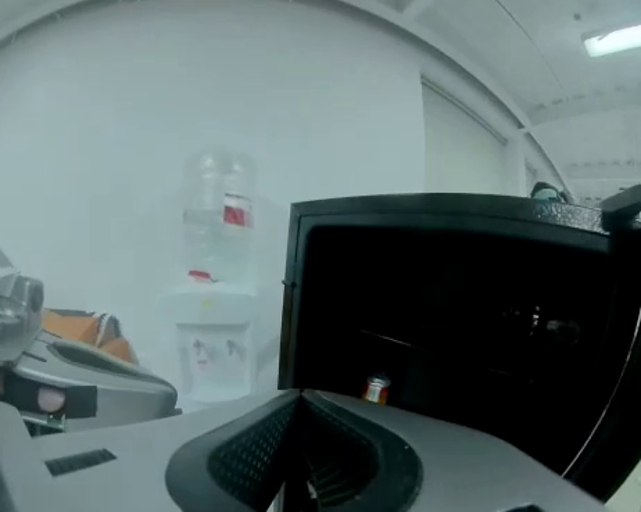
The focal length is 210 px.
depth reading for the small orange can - 40.3 centimeters.
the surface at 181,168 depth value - 80.3 centimeters.
